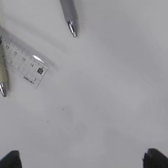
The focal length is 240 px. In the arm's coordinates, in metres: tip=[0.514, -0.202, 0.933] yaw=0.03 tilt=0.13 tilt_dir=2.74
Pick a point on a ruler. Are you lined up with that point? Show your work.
Ruler: at (0, 46)
Spot straight below the gripper: (94, 82)
Error right in the image ≈ -0.094 m
Error up in the image ≈ 0.037 m
Image right, in the arm's axes = (cos(yaw), sin(yaw)) = (cos(0.03), sin(0.03)) = (1.000, 0.030)
Image up, in the arm's axes = (-sin(yaw), cos(yaw)) = (-0.030, 1.000)
Move = error right · image right + error up · image up = -0.094 · (1.000, 0.030) + 0.037 · (-0.030, 1.000) = (-0.095, 0.034) m
Goal = tip + move = (0.514, -0.202) + (-0.095, 0.034) = (0.419, -0.168) m
Distance to move = √((-0.095)² + 0.034²) = 0.101 m
Lined up (within 0.02 m)? 0.101 ≥ 0.02, so no
